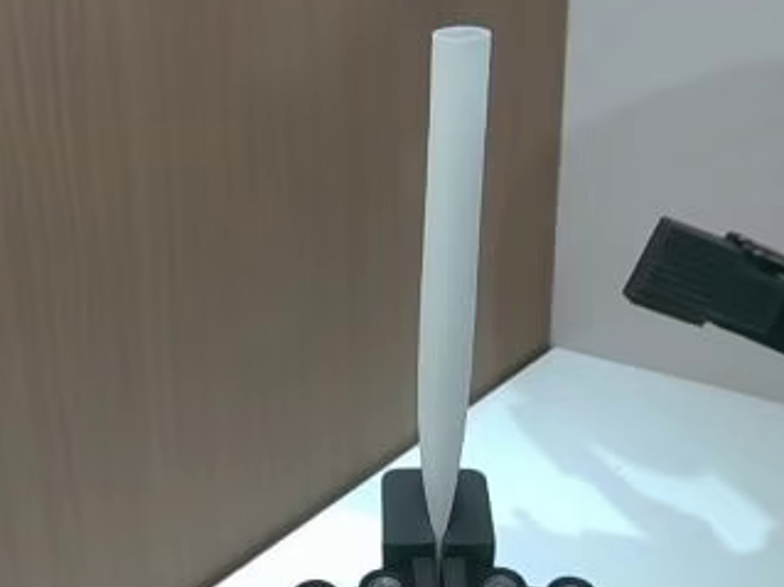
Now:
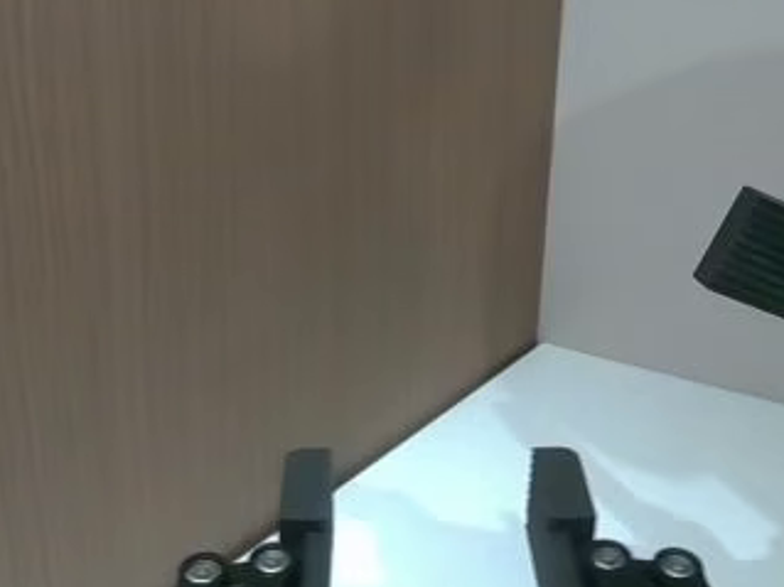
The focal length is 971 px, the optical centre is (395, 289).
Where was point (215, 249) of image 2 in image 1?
[236, 263]
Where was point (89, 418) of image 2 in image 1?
[122, 422]
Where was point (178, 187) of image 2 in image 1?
[201, 208]
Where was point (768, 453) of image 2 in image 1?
[769, 450]
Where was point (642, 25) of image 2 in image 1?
[643, 40]
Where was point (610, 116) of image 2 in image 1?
[615, 127]
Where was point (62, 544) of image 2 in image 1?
[99, 537]
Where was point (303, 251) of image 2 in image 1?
[319, 263]
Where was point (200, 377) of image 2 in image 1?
[223, 382]
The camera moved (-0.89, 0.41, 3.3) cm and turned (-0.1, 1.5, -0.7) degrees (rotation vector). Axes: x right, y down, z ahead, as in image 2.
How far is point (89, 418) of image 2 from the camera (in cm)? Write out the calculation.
Match in image 1: (122, 422)
Lens distortion: small
Without the rotation = (122, 422) rotated by (0.1, -1.5, 0.7) degrees = (93, 418)
Disparity in x = 93 - 89 = 4 px, too small to triangulate
Estimated depth ≈ 42.1 cm
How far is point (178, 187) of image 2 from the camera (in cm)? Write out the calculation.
Match in image 1: (201, 208)
Lens distortion: small
Without the rotation = (201, 208) rotated by (0.1, -1.5, 0.7) degrees = (175, 203)
Disparity in y = 203 - 187 = 16 px
Pixels from centre = 203 - 289 = -86 px
Depth = (focal length · move down - pixels from centre · move ahead) / disparity = (971 · 0.41 - (-86) · 3.3) / 16 = (398.11 - (-283.8)) / 16 = 681.91 / 16 = 42.6 cm
